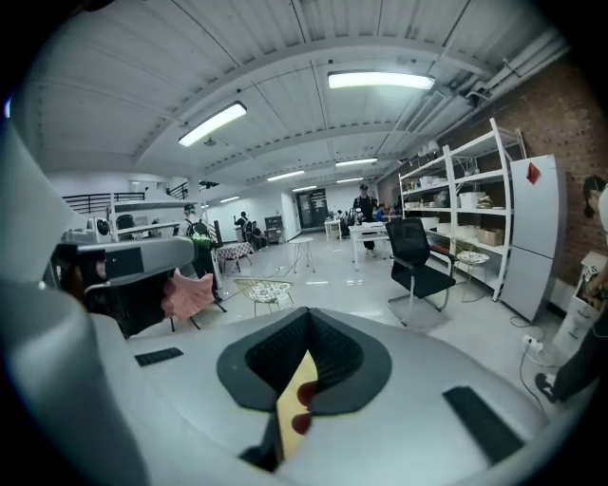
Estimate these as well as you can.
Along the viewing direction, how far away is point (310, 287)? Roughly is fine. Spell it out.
two hundred twenty-seven centimetres

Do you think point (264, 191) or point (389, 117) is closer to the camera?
point (389, 117)

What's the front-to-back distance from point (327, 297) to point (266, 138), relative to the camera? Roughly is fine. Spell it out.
seventy-one centimetres

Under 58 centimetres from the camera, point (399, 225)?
no

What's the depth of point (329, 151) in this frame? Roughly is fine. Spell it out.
three hundred seventy-one centimetres

